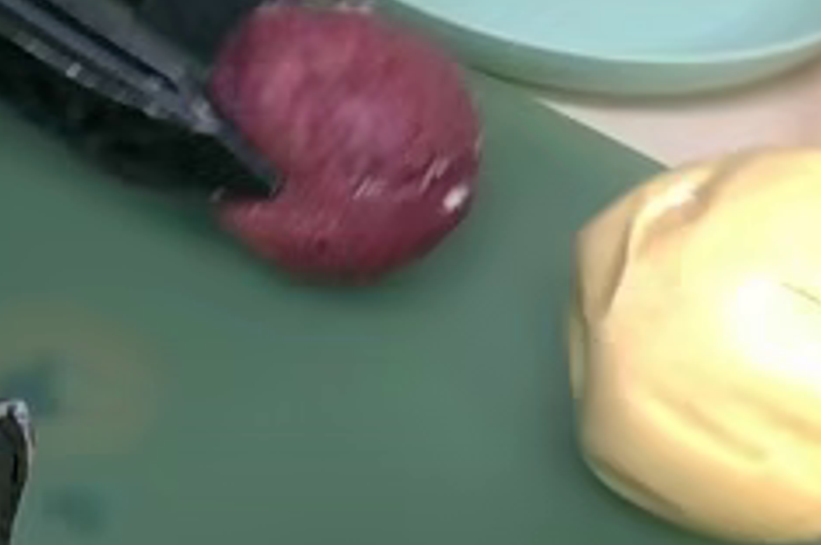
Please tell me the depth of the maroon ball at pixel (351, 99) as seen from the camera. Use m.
0.273 m.
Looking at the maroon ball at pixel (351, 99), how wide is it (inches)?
1.9 in.
